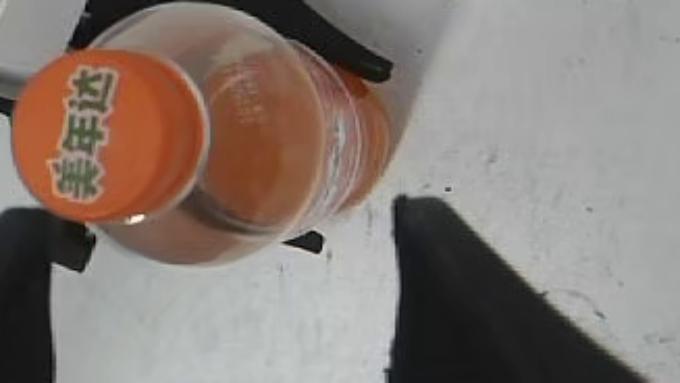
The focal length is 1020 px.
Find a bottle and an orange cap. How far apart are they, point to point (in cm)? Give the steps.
Bottle: at (196, 136), depth ≈ 17.5 cm
Orange cap: at (109, 121), depth ≈ 16.3 cm
Difference in the image plane ≈ 1.4 cm
Depth difference = 17.5 - 16.3 = 1.2 cm
Total distance = √(difference in the image plane² + depth difference²) = √(1.4² + 1.2²) = 1.8 cm
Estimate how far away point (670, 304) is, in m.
0.36
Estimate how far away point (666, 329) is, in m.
0.36
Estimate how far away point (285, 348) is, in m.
0.40
